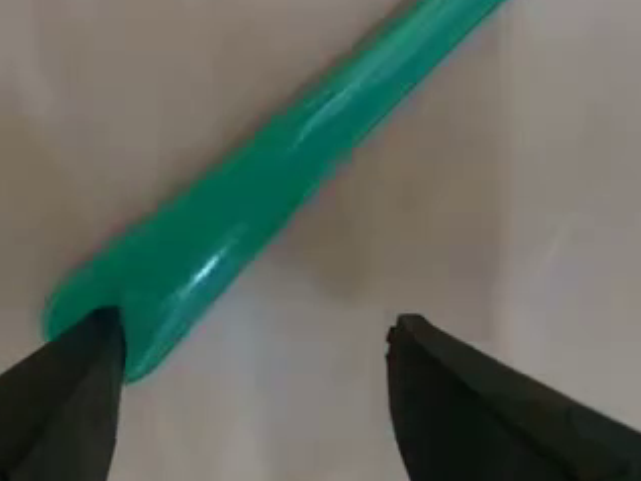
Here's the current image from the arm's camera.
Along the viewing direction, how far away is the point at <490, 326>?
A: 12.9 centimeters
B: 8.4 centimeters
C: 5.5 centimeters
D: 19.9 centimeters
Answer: A
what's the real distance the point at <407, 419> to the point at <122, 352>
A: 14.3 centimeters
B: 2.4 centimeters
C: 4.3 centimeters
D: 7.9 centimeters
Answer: C
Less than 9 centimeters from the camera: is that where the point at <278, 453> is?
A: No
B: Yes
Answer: A
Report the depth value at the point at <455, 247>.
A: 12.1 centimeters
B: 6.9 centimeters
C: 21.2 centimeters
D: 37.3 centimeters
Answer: A
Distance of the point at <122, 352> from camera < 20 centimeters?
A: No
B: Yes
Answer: B
